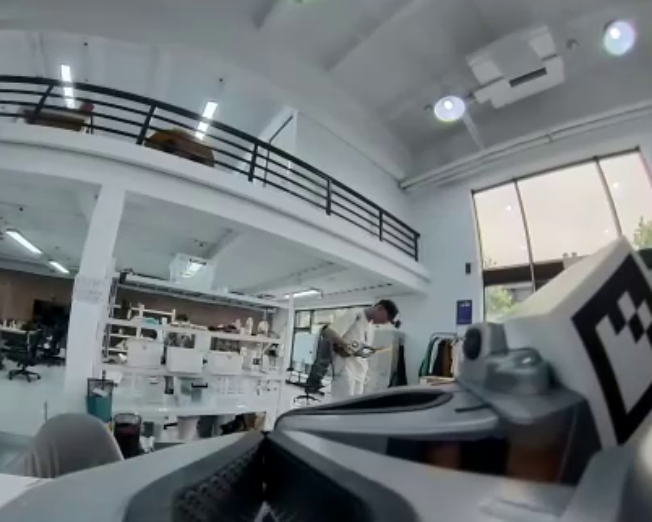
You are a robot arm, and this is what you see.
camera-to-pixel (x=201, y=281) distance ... 2.22 meters
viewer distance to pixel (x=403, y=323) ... 5.02 meters
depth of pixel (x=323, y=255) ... 3.36 meters
